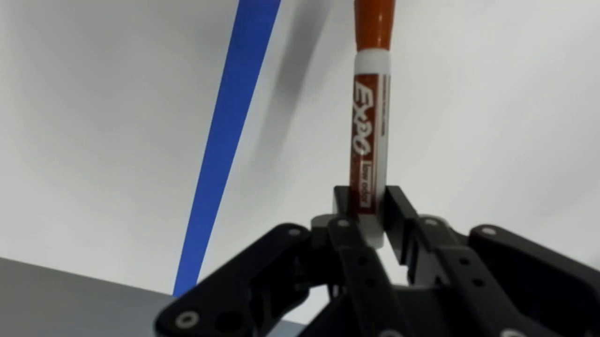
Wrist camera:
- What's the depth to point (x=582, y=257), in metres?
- around 0.343 metres
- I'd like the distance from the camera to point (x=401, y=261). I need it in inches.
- around 5.6 inches
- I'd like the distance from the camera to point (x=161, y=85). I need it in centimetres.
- around 25.0 centimetres
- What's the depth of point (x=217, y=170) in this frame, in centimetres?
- around 29.5 centimetres
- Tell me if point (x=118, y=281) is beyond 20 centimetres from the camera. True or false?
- true
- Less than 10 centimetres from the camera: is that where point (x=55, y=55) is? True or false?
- false
